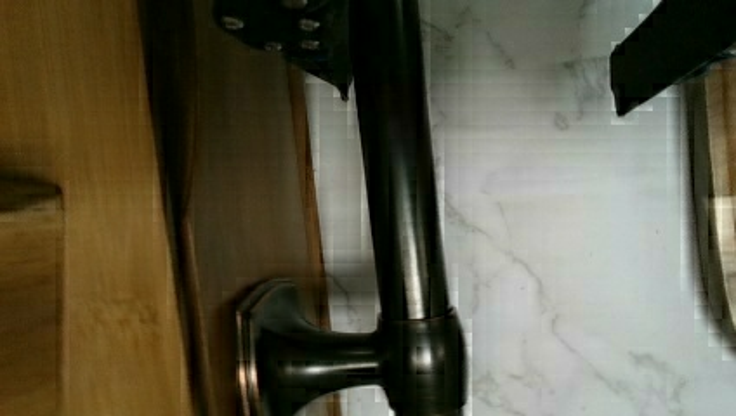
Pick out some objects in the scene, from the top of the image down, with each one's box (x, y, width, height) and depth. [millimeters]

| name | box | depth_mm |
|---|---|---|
| wooden cabinet | [0, 0, 326, 416] | 127 |
| dark bronze door handle | [215, 0, 252, 416] | 155 |

